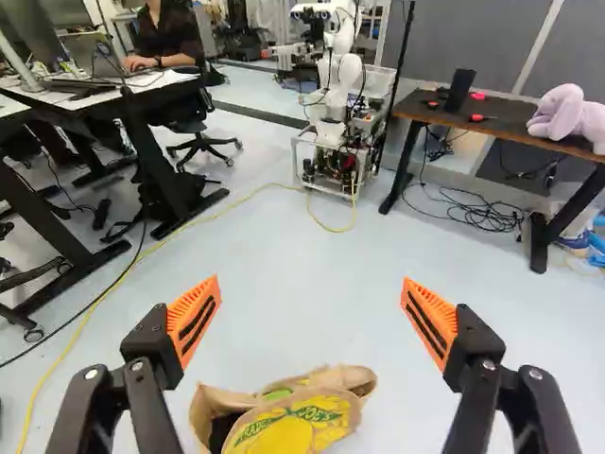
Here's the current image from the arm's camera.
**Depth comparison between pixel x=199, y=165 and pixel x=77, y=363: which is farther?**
Pixel x=199, y=165

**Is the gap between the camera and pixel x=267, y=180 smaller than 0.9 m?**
Nope

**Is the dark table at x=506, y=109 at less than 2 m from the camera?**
Yep

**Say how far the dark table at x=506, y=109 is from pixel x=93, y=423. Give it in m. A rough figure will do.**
1.7 m

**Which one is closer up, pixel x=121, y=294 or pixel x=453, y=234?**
Pixel x=121, y=294

